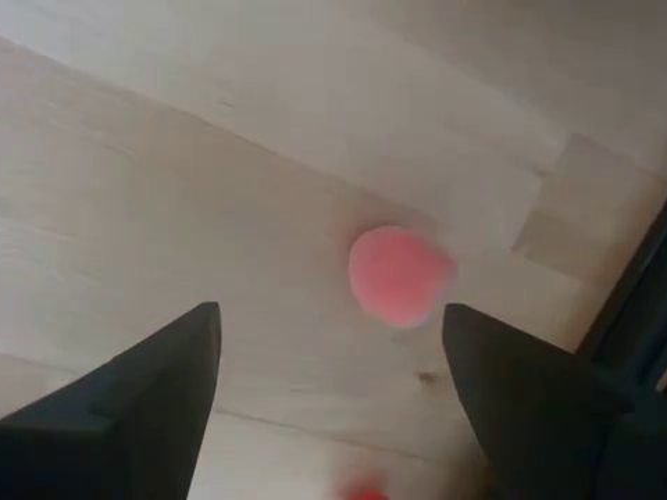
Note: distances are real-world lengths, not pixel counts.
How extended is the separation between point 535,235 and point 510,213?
0.55 inches

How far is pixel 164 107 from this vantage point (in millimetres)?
128

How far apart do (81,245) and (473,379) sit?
117mm

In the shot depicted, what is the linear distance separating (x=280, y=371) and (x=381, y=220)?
6.5 centimetres

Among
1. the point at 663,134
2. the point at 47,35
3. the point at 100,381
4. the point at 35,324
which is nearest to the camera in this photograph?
the point at 100,381

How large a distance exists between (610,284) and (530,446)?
0.13 meters

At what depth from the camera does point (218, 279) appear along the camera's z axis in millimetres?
148

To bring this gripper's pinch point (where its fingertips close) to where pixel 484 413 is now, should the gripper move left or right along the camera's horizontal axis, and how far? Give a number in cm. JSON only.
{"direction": "right", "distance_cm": 2.8}

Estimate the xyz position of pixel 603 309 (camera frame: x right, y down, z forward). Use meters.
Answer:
(0.106, 0.023, 0.185)

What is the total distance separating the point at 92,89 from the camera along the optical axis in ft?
0.40

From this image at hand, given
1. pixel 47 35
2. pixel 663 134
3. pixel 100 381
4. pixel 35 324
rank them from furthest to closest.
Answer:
pixel 663 134, pixel 35 324, pixel 47 35, pixel 100 381

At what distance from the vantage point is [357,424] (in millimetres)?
178

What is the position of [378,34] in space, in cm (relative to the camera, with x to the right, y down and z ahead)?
(1.3, -6.4, 13.6)

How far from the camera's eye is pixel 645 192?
174mm

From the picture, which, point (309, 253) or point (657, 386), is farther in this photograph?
point (657, 386)

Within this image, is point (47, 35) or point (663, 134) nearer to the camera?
point (47, 35)

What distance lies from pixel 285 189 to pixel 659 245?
14.2 cm

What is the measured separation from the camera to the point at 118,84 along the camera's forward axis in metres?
0.12

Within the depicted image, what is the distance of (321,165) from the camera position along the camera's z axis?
14.4cm

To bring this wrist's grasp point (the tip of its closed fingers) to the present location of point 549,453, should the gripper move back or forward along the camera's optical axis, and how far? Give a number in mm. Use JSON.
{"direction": "back", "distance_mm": 36}

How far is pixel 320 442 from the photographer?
0.18 meters

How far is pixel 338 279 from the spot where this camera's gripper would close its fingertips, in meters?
0.05

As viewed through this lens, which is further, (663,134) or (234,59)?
(663,134)

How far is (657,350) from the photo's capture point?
0.590 ft

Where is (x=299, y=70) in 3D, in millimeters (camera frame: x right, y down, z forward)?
(-10, -54, 134)

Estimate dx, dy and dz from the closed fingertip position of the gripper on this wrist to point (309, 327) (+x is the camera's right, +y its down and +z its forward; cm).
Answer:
(-1.1, 0.9, 5.1)

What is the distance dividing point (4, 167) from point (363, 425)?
0.15 metres
